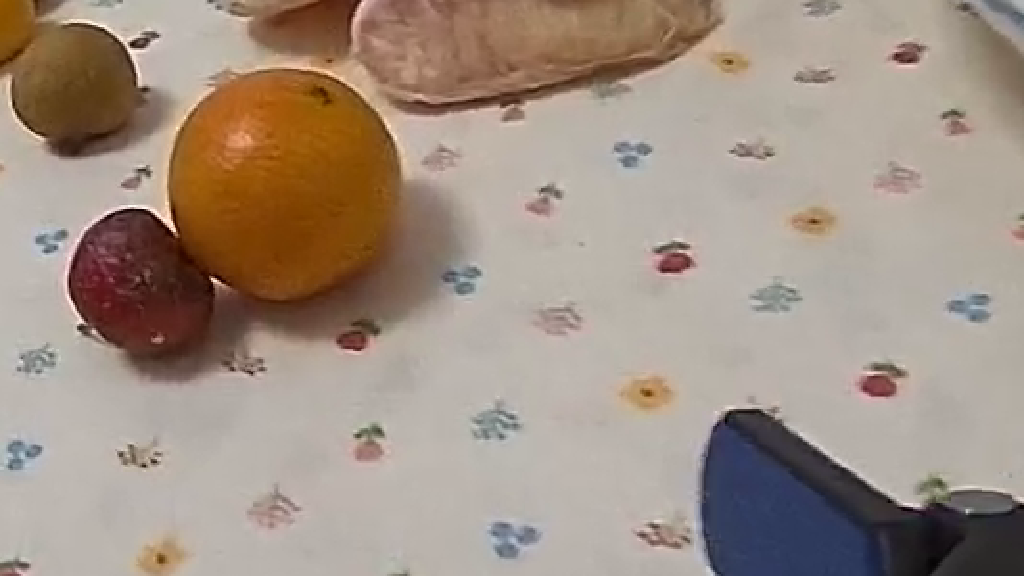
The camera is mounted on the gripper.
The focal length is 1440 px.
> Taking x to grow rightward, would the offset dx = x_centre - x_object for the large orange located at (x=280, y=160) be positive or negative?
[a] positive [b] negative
a
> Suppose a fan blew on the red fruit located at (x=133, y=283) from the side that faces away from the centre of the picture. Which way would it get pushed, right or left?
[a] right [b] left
a
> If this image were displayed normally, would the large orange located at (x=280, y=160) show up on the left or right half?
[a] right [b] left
b
